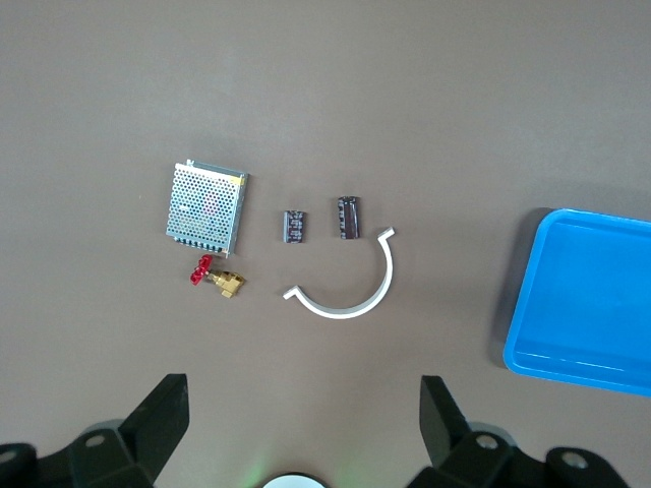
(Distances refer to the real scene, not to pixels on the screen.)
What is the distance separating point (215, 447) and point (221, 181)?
1.579ft

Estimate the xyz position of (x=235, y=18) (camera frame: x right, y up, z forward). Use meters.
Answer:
(-0.134, 0.329, 0.560)

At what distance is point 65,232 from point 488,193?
2.219ft

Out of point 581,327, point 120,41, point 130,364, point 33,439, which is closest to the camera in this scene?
point 120,41

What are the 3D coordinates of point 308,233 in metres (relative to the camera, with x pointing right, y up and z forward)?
(-0.031, 0.024, 0.618)

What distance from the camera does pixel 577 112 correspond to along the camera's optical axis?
558 millimetres

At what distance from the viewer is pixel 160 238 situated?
0.634 meters

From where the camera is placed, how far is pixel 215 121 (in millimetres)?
591

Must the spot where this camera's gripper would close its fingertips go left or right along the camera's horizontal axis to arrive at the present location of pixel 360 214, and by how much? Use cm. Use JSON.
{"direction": "right", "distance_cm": 5.9}

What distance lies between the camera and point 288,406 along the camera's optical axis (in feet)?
2.238

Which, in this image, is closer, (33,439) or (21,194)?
(21,194)

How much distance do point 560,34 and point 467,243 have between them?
12.39 inches

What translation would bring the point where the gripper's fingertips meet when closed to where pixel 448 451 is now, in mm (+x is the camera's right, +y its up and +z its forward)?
(45, 2, -49)

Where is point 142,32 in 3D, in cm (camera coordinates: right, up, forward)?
(-27.2, 31.7, 57.1)

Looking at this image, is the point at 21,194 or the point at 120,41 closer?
the point at 120,41

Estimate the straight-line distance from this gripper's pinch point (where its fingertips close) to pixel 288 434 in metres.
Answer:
0.596

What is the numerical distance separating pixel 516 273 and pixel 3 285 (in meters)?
0.849

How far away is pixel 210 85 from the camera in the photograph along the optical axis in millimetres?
581

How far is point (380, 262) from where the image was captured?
24.44 inches

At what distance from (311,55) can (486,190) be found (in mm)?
324

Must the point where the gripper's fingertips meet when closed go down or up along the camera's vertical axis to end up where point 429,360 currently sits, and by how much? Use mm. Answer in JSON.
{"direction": "down", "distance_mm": 123}

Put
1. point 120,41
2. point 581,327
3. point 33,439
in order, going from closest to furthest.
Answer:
point 120,41 → point 581,327 → point 33,439

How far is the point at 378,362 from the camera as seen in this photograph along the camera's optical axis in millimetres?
655

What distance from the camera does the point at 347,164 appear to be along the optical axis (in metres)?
0.593

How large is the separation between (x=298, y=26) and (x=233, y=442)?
0.693 m

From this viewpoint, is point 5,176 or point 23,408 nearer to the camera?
point 5,176

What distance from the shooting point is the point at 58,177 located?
62.4cm
